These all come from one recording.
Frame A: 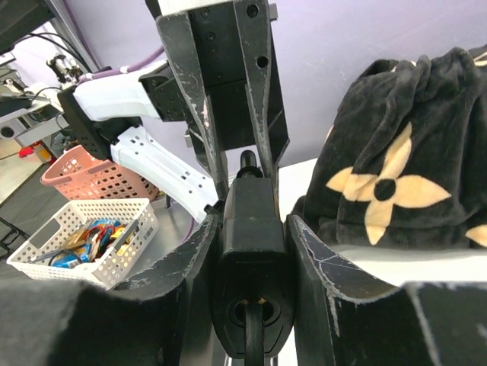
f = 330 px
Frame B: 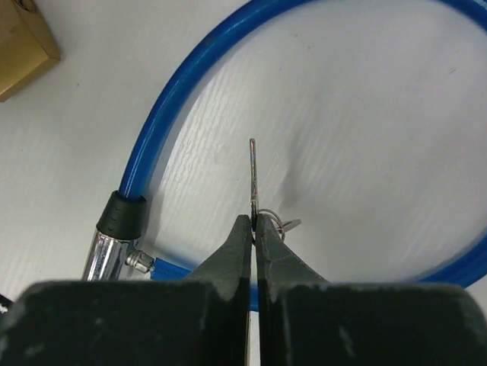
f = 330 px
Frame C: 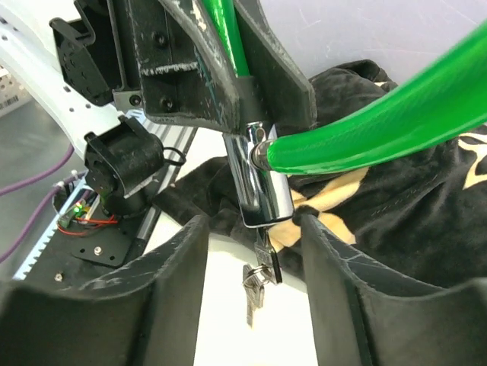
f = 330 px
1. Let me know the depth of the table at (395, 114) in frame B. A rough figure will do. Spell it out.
Sixteen centimetres
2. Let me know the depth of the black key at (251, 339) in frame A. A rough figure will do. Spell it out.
Ten centimetres
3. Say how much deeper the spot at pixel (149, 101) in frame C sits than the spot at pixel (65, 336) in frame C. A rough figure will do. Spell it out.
Twelve centimetres
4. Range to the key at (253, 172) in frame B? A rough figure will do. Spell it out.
Eighteen centimetres
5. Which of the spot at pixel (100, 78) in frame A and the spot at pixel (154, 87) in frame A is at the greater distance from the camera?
The spot at pixel (100, 78) in frame A
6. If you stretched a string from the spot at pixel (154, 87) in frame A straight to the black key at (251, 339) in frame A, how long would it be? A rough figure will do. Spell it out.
Thirty-two centimetres
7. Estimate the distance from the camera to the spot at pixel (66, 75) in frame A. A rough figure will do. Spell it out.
Three hundred forty-three centimetres
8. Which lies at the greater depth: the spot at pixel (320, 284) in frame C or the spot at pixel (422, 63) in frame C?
The spot at pixel (422, 63) in frame C
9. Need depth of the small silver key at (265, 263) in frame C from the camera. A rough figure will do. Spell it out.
Thirteen centimetres
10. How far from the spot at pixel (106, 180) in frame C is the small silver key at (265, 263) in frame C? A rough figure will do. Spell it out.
Thirty-one centimetres
